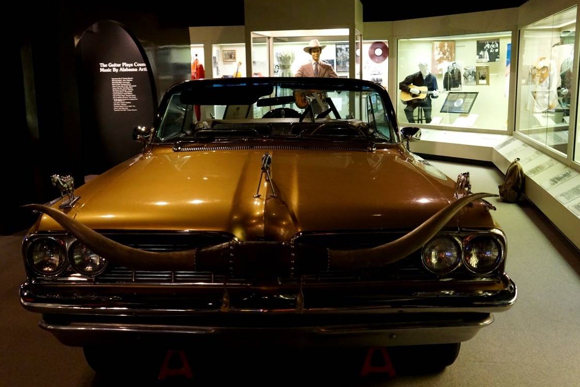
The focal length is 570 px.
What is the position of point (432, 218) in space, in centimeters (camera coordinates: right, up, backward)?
(54, -9, -216)

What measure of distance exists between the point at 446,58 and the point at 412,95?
3.56 ft

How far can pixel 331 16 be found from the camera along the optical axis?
33.0ft

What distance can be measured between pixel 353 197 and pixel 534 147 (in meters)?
7.31

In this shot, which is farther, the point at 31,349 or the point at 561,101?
the point at 561,101

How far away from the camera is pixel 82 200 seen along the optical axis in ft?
8.44

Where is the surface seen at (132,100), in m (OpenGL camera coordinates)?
(-2.83, 1.68, -10.21)

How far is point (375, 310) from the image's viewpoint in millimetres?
2237

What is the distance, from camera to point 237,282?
2.26 meters

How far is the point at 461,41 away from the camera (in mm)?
11596

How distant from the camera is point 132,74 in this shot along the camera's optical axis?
10170 mm

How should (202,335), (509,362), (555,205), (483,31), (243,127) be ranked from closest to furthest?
(202,335), (509,362), (243,127), (555,205), (483,31)

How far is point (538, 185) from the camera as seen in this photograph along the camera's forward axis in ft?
22.3

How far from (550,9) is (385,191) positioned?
22.7 feet

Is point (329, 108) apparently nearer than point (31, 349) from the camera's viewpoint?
No

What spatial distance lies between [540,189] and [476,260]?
479 cm

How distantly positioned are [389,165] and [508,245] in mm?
2996

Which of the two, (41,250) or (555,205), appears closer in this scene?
(41,250)

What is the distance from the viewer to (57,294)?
7.70 ft

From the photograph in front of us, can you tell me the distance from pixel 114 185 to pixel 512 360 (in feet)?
7.77

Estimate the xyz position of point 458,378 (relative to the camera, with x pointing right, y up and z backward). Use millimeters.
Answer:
(891, -975, -2994)

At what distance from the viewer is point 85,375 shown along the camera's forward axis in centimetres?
306

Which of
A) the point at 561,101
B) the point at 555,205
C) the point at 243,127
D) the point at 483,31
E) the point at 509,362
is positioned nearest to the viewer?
the point at 509,362
